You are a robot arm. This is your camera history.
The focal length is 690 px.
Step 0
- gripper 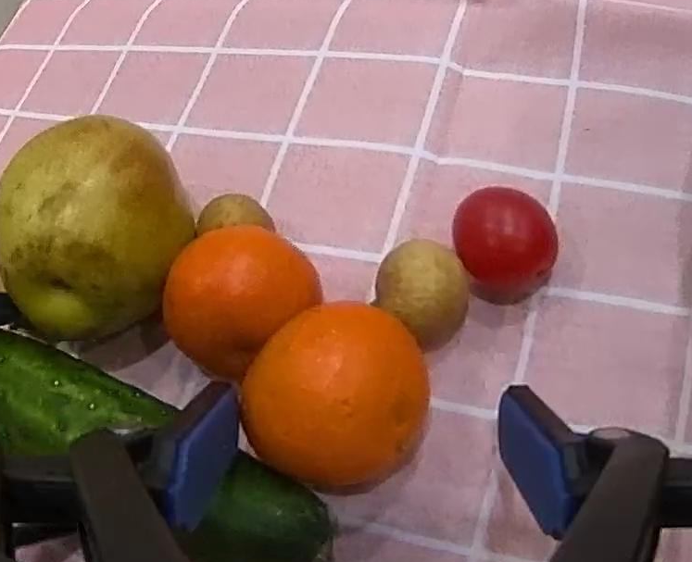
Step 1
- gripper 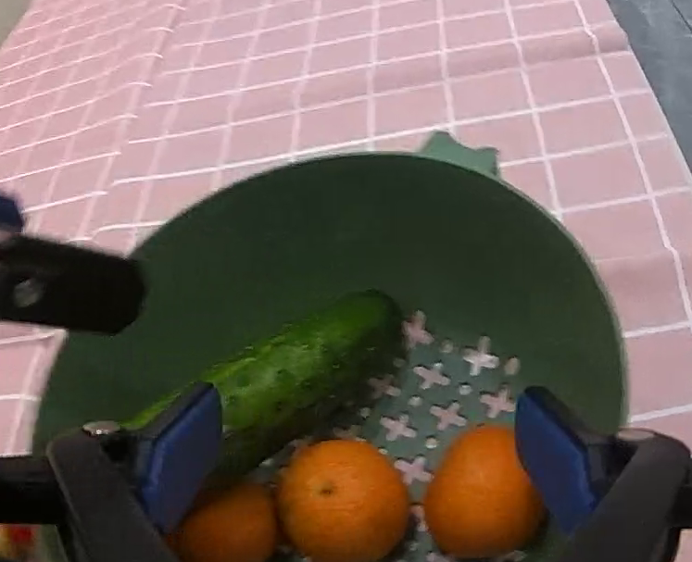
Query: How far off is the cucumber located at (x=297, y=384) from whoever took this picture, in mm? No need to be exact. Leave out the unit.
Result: 249
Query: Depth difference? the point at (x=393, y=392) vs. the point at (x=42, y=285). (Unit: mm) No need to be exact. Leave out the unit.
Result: 153
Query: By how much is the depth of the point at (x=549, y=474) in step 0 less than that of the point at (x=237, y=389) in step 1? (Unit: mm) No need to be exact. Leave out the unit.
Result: 139
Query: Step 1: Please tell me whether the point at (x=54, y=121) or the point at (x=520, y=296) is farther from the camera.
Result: point at (x=54, y=121)
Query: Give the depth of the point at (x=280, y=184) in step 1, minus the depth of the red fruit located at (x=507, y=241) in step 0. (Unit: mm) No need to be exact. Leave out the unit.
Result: 90
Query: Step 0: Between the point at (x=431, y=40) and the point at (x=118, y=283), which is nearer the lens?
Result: point at (x=118, y=283)
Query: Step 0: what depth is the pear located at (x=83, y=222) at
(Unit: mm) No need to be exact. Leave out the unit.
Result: 170
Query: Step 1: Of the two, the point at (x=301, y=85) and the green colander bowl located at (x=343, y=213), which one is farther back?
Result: point at (x=301, y=85)
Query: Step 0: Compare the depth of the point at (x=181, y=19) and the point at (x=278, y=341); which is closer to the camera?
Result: point at (x=278, y=341)
